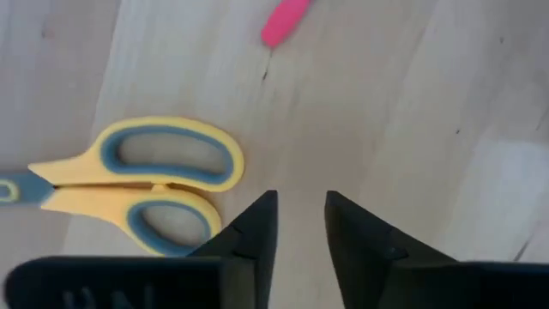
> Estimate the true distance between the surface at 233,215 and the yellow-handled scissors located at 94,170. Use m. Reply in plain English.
approx 0.073 m
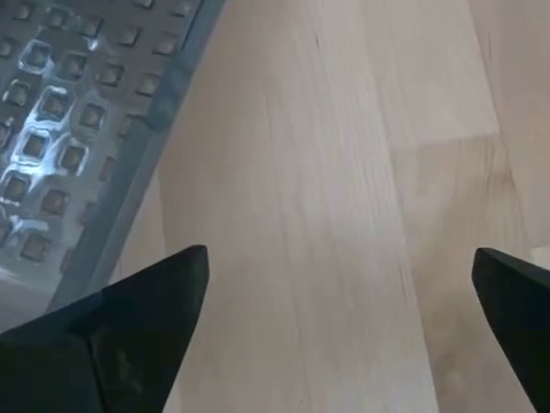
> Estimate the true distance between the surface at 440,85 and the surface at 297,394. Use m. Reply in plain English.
approx 0.136 m
